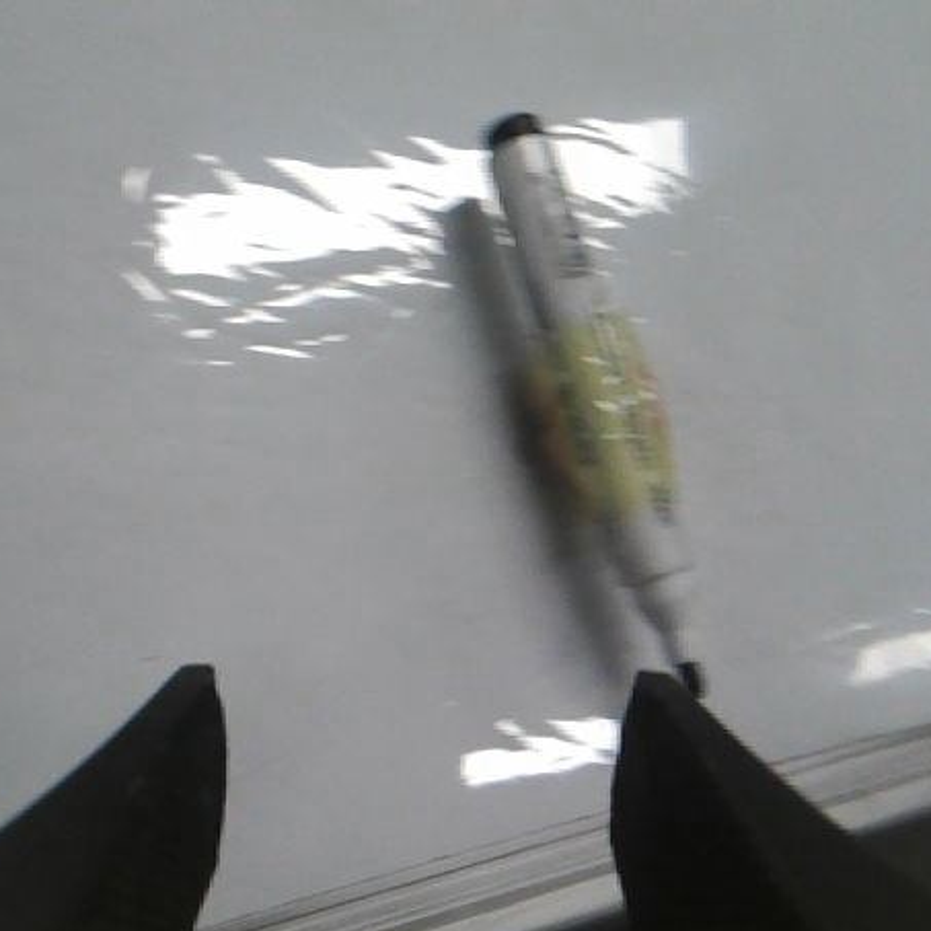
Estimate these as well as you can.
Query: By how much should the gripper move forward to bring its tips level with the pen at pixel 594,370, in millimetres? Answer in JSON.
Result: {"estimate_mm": 103}
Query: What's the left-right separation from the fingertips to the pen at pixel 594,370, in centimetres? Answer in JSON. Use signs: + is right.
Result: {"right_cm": 4}
